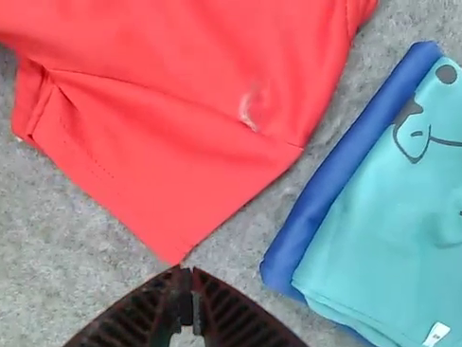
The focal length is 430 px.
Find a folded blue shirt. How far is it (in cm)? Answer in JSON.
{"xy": [314, 214], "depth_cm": 24.1}
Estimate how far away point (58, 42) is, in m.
0.207
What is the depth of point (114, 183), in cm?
24.4
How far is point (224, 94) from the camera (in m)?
0.230
